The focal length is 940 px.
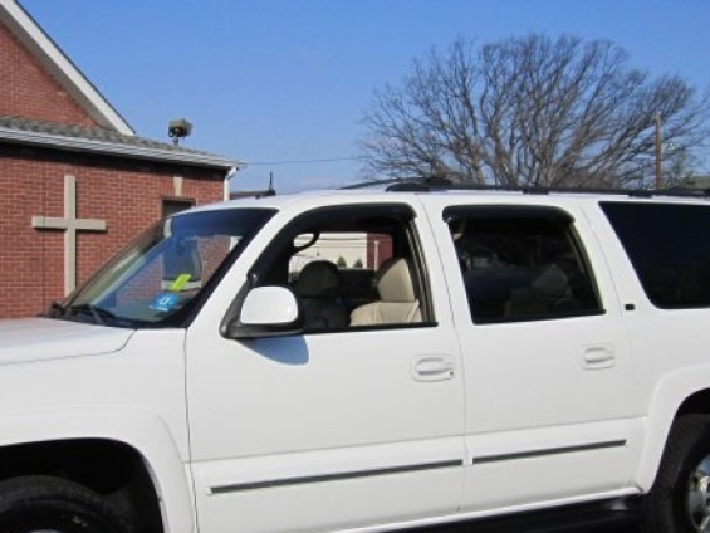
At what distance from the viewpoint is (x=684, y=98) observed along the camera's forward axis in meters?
39.9

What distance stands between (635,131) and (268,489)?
37.9 m

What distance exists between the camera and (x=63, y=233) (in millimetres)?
13176

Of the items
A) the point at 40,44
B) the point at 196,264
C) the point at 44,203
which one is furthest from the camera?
the point at 40,44

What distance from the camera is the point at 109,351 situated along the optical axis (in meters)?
3.44

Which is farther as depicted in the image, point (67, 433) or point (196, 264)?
point (196, 264)

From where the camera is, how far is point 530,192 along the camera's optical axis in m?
4.66

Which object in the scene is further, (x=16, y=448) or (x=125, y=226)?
(x=125, y=226)

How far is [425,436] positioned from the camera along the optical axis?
13.0 ft

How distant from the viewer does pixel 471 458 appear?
13.2 ft

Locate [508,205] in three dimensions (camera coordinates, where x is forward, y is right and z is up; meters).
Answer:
(4.54, 0.72, 0.28)

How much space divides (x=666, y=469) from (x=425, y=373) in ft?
4.98

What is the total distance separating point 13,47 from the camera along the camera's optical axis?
16299 millimetres

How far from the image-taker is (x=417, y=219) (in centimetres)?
428

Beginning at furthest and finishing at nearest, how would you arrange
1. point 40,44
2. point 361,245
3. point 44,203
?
point 40,44
point 44,203
point 361,245

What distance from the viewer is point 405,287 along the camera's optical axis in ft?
14.2

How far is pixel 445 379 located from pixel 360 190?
3.22 ft

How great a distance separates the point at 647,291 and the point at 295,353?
1.95 meters

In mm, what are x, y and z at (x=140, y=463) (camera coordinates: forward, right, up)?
(3537, -829, -759)

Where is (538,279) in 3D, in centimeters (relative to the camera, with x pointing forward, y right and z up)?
(456, 87, -7)

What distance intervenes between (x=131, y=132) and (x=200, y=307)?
15009 millimetres

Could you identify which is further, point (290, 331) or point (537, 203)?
point (537, 203)

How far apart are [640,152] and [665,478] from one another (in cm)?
3637
